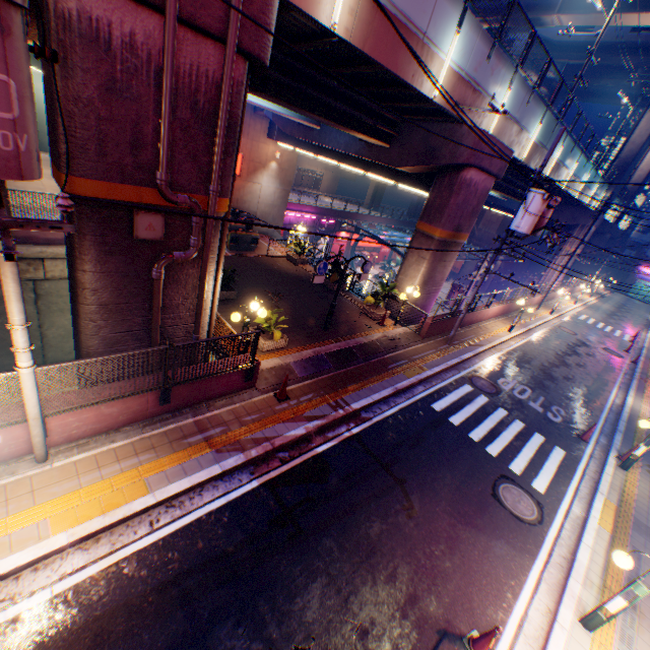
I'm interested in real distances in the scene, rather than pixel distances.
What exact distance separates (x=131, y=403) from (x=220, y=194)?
524cm

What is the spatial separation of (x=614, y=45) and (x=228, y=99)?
4683cm

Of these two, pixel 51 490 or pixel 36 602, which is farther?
pixel 51 490

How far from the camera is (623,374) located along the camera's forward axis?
21.1 metres

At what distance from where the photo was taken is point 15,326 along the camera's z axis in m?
4.93

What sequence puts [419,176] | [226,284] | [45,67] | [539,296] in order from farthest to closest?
[539,296] > [419,176] > [226,284] > [45,67]

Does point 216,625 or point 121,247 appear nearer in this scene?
point 216,625

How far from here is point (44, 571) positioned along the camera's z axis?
5.18m

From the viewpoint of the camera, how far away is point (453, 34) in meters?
10.6

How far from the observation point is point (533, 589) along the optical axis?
23.5 ft

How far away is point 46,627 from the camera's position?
469 centimetres

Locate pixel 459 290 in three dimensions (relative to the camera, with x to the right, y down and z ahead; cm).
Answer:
(969, -245, 2339)

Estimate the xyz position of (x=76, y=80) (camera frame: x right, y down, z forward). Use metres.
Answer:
(-4.01, -3.95, 5.25)

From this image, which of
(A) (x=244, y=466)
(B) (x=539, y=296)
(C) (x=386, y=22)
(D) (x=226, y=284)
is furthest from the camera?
(B) (x=539, y=296)

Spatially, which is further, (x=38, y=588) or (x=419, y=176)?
(x=419, y=176)

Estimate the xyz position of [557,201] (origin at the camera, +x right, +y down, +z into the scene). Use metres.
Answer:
(9.48, -5.04, 13.28)

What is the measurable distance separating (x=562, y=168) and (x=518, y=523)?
81.6 feet

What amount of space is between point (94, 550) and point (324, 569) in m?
4.12

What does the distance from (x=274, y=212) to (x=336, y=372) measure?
21.5m

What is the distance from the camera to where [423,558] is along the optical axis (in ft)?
23.2

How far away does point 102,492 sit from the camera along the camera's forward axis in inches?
245

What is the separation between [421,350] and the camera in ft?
50.4

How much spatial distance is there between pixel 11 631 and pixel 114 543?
4.69ft
